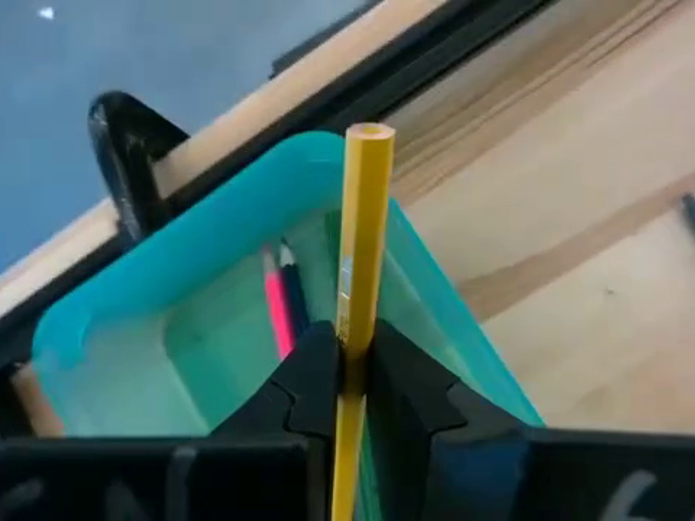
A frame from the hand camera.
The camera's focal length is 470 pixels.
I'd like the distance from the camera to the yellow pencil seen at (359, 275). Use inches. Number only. 3.3
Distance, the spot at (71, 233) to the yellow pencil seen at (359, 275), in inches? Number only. 7.2
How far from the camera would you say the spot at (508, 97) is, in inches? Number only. 8.0
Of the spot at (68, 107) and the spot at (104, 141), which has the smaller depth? spot at (104, 141)
